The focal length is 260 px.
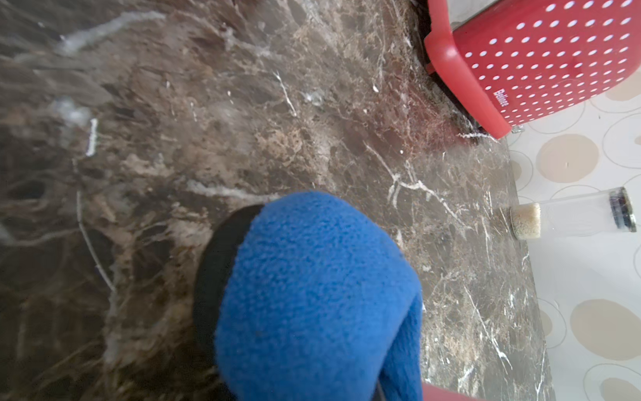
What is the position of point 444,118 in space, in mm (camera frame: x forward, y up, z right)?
(334, 99, 161)

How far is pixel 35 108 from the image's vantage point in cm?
8.2

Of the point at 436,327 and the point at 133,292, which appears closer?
the point at 133,292

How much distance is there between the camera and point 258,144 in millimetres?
135

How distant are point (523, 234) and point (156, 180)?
594 mm

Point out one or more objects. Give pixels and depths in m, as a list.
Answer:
- folded blue cloth (312,292): 0.057 m

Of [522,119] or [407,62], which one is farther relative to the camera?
[522,119]

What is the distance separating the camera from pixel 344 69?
0.199m

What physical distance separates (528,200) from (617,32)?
447 mm

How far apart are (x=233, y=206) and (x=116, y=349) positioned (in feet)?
0.198

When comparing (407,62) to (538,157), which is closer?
(407,62)

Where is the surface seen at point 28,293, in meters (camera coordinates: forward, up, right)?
(0.074, -0.024, -0.081)

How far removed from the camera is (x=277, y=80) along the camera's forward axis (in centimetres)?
15.1

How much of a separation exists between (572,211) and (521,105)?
22.1 centimetres

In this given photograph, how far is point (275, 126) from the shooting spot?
14.4 cm

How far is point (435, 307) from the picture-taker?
0.759 feet

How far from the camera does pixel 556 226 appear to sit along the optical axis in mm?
460

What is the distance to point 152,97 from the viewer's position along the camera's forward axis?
10.5 cm
